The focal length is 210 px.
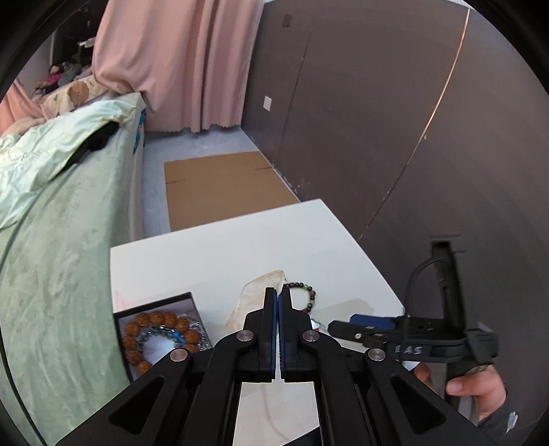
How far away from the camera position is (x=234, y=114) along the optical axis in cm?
153.0

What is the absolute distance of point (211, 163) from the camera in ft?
4.188

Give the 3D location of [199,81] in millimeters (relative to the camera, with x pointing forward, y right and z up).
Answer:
(1165, -512, 980)

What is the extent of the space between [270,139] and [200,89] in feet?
2.111

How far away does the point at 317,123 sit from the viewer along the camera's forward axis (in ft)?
2.961

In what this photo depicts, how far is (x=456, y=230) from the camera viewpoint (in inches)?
17.53

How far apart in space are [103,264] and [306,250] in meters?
0.358

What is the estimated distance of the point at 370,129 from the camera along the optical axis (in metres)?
0.662

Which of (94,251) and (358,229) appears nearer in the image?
(94,251)

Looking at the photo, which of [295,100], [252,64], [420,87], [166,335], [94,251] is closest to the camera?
[166,335]

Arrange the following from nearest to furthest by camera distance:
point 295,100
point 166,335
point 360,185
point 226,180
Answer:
point 166,335 < point 360,185 < point 295,100 < point 226,180

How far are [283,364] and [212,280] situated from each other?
25.0 cm

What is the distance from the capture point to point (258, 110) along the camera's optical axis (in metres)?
1.372

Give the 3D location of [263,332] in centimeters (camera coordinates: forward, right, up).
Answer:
(8.0, -0.5, -4.6)

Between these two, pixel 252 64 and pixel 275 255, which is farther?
pixel 252 64

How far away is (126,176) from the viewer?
53.9 cm

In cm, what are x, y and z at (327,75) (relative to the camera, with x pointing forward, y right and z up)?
(75.9, 23.1, 66.3)

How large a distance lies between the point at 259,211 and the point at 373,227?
549mm

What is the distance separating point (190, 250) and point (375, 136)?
69.0 cm

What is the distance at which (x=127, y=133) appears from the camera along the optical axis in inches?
24.54

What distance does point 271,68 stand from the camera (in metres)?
1.112

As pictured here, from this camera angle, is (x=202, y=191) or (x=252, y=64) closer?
(x=202, y=191)

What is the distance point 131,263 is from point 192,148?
130.3 cm
